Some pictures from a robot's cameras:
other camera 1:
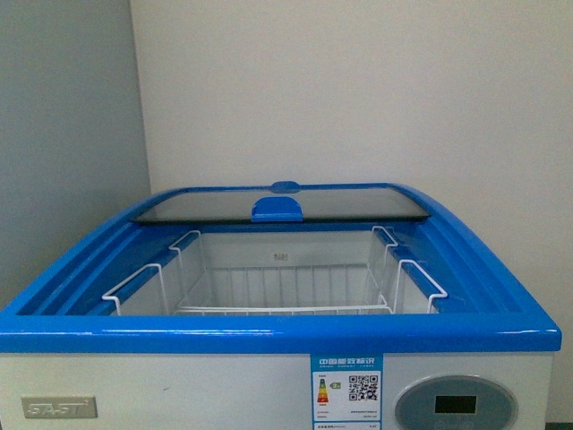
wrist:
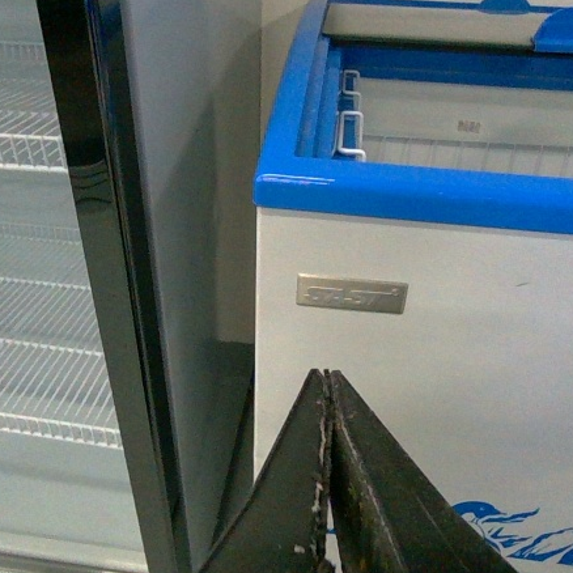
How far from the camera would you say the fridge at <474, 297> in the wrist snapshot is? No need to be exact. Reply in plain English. The camera is 0.33 m from the fridge at <474, 297> in the wrist snapshot.
